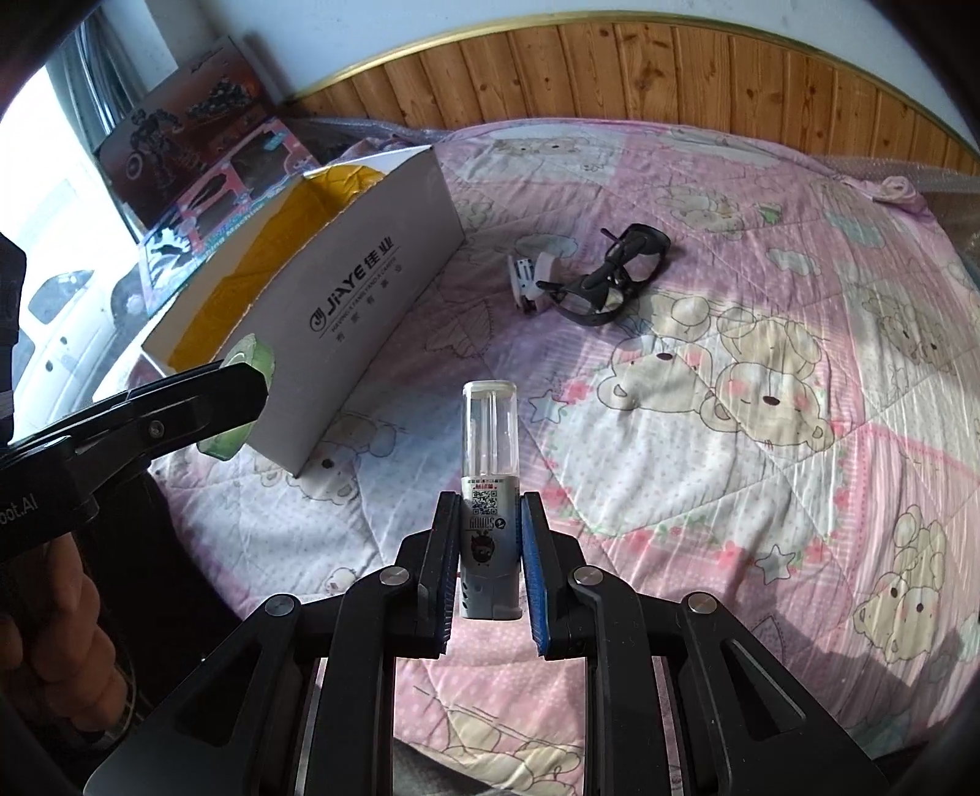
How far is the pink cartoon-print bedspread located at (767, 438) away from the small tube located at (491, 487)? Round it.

Roughly 20 cm

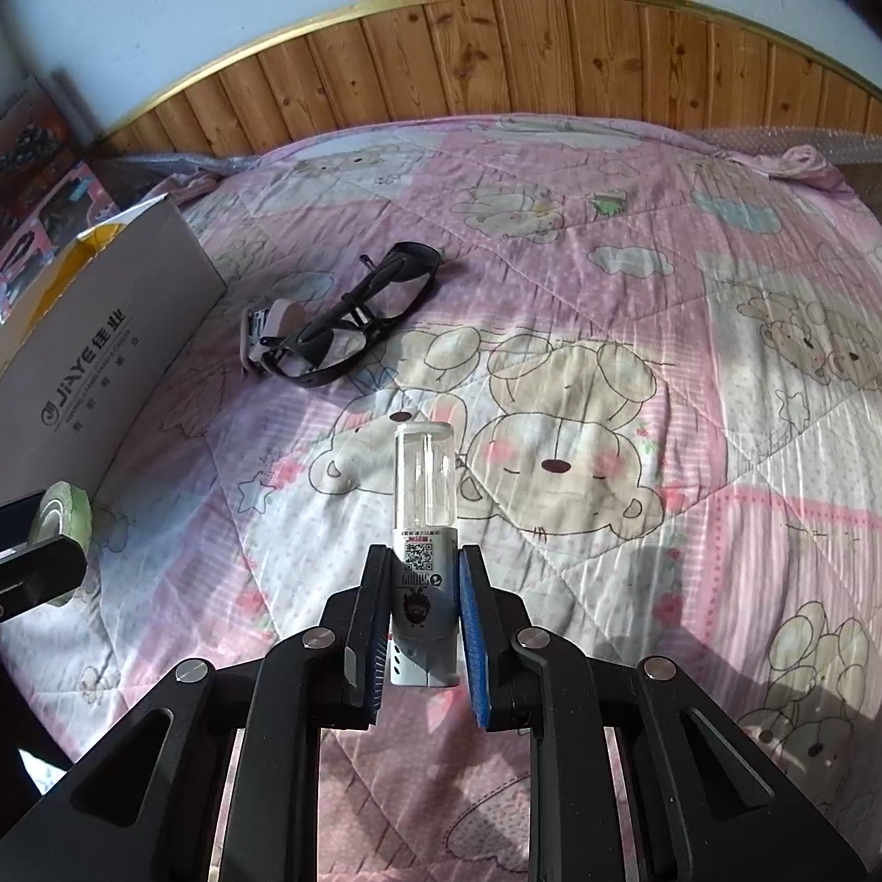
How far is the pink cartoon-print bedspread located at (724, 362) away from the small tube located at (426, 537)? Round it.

Roughly 22 cm

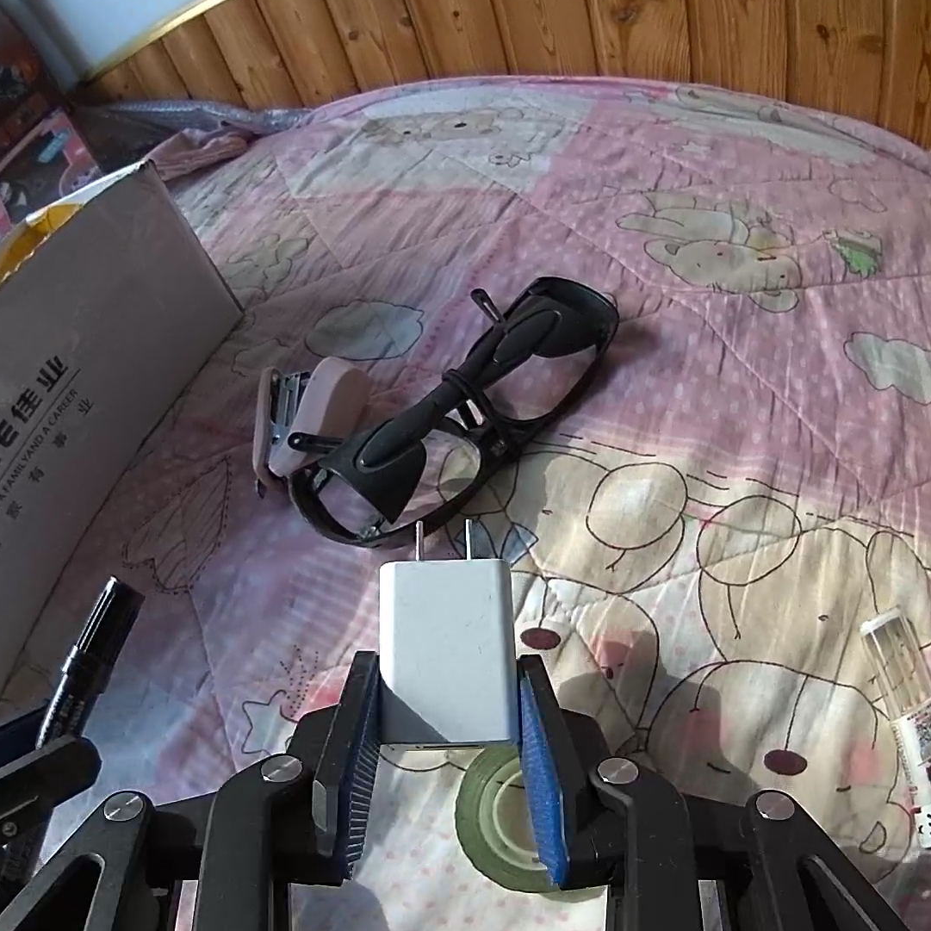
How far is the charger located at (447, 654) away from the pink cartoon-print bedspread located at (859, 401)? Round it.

Roughly 20 cm

